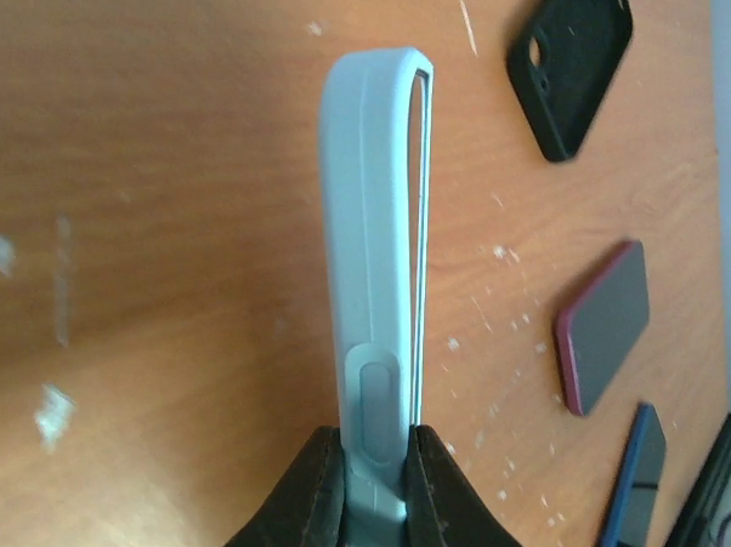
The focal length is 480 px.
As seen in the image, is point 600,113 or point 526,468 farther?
point 600,113

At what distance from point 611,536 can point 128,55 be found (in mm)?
384

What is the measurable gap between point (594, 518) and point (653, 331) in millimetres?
170

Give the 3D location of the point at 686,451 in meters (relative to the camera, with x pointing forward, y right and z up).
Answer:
(0.475, 0.327, -0.182)

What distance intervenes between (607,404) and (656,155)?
0.727ft

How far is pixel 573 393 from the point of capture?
0.907 ft

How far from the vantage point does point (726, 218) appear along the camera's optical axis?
58.9cm

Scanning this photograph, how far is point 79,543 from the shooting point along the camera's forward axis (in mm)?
112

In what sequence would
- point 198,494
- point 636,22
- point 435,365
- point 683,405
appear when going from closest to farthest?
point 198,494 → point 435,365 → point 636,22 → point 683,405

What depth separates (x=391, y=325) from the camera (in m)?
0.07

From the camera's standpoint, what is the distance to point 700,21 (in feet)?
1.64

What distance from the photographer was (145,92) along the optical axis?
12.3 centimetres

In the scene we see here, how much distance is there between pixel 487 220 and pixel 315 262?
0.347 ft

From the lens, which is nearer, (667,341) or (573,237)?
(573,237)

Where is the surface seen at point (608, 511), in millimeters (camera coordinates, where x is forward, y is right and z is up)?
(337, 176, -172)

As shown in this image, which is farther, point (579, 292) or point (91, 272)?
point (579, 292)

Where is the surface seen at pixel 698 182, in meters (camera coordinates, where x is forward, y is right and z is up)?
(0.504, 0.357, 0.097)

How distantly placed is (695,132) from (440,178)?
1.432 ft

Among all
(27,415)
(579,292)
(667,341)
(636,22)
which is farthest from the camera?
(667,341)

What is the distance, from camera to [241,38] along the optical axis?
14.2 centimetres

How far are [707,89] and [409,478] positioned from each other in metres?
0.64

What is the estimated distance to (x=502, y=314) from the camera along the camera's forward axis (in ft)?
0.78

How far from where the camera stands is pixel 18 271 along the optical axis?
0.343 ft
